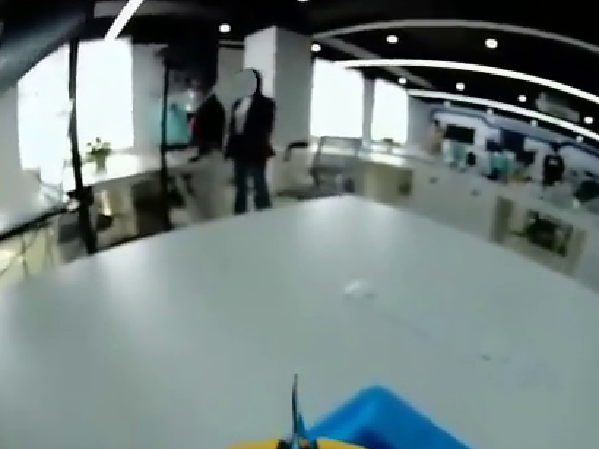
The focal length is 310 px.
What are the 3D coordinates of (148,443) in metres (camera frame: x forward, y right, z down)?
(0.203, -0.140, 0.190)

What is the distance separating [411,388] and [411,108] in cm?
587.2

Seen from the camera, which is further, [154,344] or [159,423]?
[154,344]

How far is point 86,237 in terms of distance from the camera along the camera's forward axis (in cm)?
77.4

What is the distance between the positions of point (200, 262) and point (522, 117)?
5538mm

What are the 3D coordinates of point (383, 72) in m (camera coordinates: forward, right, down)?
(5.027, 1.484, -2.821)

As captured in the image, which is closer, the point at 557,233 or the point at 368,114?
the point at 557,233

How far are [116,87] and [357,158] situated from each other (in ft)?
9.650

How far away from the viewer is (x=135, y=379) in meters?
0.277

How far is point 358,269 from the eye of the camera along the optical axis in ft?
1.864

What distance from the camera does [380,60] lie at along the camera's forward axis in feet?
15.078

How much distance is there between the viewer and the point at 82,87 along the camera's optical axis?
2.755m

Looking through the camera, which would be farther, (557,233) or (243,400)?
(557,233)

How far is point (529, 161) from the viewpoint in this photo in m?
3.734

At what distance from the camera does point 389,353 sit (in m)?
0.351

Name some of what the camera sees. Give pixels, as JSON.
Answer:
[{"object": "tweezers", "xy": [292, 417]}]

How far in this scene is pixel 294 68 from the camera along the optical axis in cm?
395.1

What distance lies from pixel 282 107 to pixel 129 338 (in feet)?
13.131
